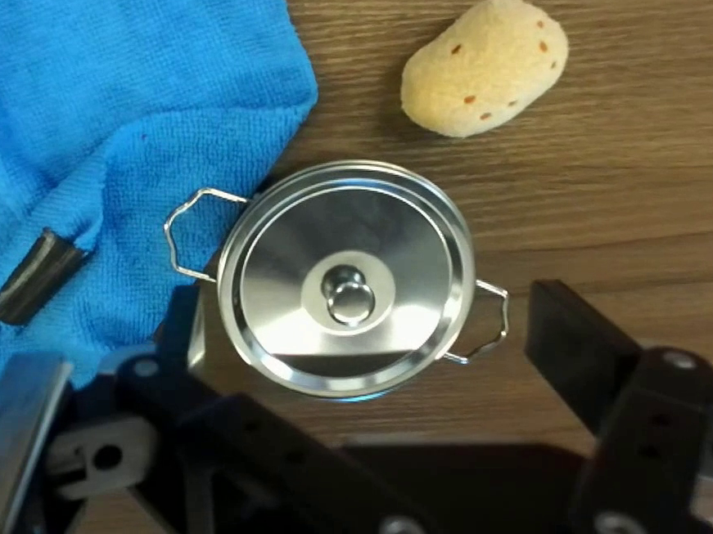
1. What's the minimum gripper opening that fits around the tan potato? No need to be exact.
39 millimetres.
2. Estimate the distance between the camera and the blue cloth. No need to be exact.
233 millimetres.
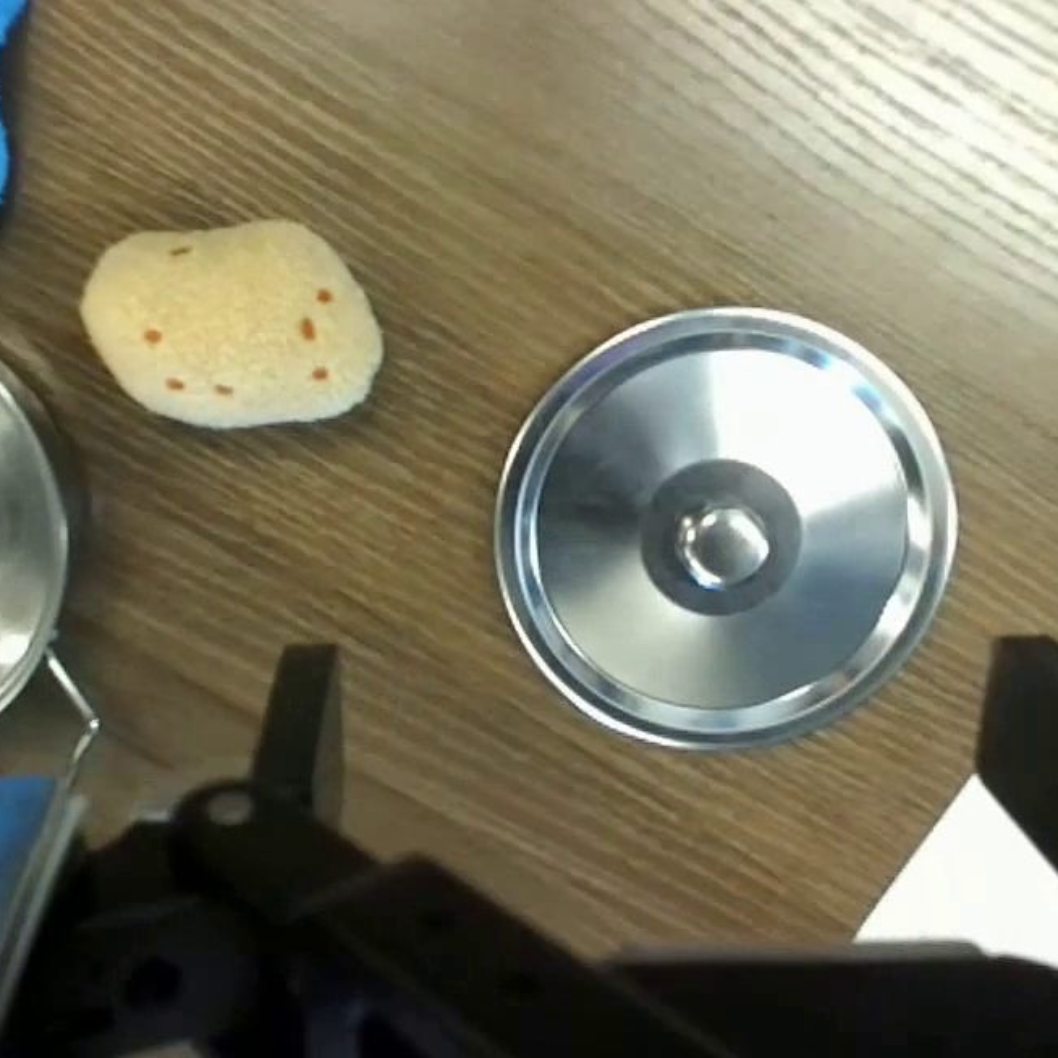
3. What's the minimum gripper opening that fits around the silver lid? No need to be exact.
102 millimetres.
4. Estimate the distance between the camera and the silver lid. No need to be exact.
271 millimetres.
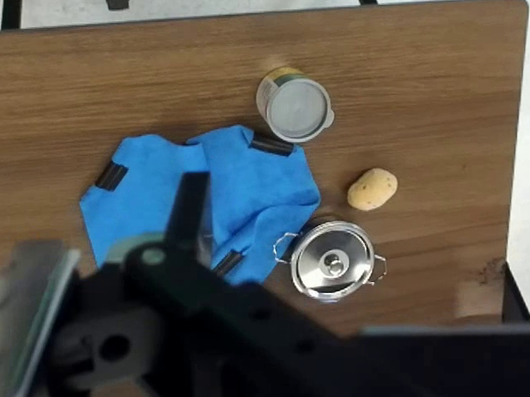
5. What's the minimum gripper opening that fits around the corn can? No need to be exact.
69 millimetres.
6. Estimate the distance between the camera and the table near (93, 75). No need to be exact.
626 millimetres.
